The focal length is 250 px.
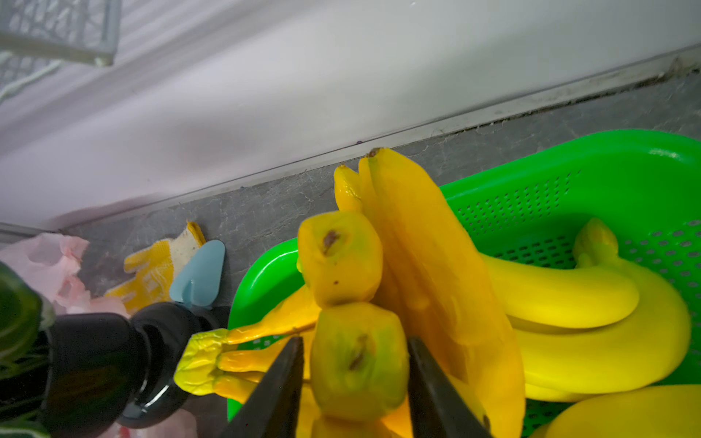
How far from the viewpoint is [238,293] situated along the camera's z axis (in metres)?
0.231

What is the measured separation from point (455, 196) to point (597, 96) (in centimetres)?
23.4

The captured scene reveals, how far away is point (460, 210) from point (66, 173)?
0.555 metres

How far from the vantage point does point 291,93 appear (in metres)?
0.276

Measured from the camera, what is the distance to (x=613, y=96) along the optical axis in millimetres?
262

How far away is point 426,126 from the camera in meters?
0.326

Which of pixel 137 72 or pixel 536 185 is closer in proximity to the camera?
pixel 536 185

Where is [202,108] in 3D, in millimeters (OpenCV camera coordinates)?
(-174, -113, 284)

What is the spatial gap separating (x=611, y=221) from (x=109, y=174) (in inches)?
24.71

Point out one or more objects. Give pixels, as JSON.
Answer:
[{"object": "banana", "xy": [360, 379]}]

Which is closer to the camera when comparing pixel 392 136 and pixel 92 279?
pixel 392 136

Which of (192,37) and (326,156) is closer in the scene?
(192,37)

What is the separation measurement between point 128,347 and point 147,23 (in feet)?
0.821

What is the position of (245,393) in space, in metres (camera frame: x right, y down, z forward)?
(-0.057, 0.090, 0.131)

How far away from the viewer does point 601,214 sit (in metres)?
0.203

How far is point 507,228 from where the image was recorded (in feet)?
0.736

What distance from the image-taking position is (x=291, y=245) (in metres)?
0.228

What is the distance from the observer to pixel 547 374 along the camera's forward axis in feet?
0.511
